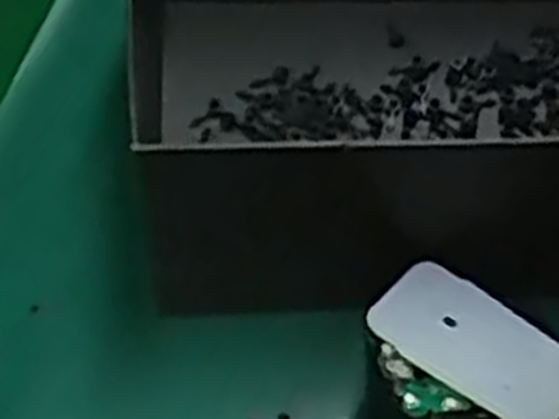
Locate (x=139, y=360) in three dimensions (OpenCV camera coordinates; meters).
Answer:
(-0.048, 0.053, 0.398)

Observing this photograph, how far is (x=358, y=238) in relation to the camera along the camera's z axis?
0.38m

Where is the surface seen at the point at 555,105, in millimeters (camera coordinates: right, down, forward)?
(121, -46, 483)

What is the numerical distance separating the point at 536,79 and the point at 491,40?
3.0cm

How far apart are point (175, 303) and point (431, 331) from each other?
96 mm

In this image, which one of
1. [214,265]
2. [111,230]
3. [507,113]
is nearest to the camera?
[214,265]

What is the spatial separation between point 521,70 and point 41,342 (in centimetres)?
24.1

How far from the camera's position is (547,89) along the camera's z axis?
0.49m

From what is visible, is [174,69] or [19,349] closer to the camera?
[19,349]

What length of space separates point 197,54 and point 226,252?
0.14 meters

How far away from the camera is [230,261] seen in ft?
1.27

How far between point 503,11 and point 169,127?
16.9cm

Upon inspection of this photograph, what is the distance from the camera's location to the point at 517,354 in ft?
1.19

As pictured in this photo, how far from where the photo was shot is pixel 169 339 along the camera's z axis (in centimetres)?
40.4

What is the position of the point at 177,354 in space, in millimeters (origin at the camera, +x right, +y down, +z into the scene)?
(-35, 51, 398)

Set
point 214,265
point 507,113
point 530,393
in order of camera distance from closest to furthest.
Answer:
point 530,393 → point 214,265 → point 507,113

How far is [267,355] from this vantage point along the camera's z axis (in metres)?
0.40

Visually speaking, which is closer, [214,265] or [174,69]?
[214,265]

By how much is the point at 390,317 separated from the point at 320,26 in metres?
0.19

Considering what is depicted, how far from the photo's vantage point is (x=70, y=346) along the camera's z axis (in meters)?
0.40

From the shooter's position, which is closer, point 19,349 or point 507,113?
point 19,349

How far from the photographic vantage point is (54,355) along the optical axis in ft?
1.30

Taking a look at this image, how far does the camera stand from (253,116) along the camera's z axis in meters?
0.47
